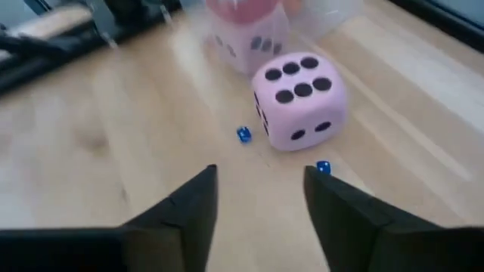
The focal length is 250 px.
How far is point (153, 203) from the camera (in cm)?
28.2
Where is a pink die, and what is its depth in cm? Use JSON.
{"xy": [298, 85], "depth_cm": 23.6}
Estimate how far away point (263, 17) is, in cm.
27.5
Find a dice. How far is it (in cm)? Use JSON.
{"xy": [249, 22], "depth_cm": 27.3}
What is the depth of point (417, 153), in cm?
26.5
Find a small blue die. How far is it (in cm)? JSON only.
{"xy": [244, 134], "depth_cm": 29.8}
